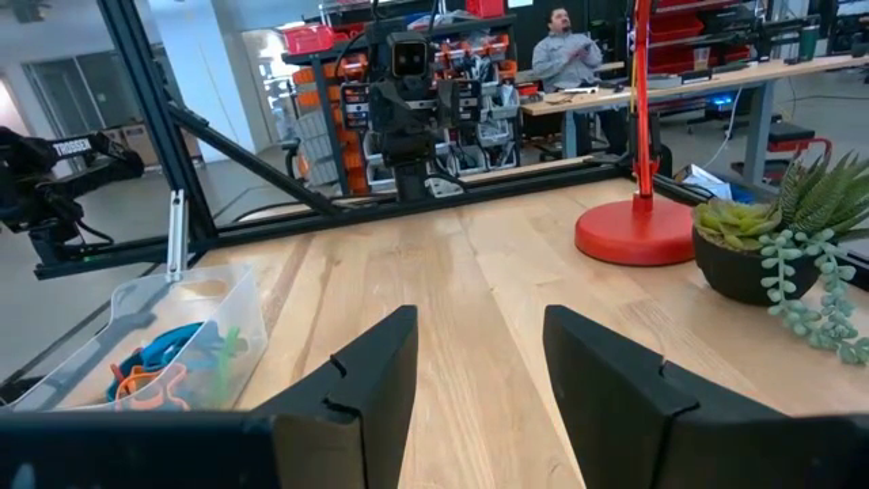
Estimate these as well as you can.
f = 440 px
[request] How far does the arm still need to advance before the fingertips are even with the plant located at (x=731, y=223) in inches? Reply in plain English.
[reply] Only counting the approach direction, the plant located at (x=731, y=223) is forward of the fingertip plane by 9.9 in.
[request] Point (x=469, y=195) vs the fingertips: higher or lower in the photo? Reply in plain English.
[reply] In the photo, point (x=469, y=195) appears higher than the fingertips.
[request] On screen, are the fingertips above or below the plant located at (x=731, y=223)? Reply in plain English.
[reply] In the frame, the fingertips are below the plant located at (x=731, y=223).
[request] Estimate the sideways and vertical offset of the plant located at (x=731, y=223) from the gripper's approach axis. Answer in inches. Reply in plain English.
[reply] To line the gripper up with the plant located at (x=731, y=223) in its own frame, it should move 9.3 in to the right and 2.1 in down.
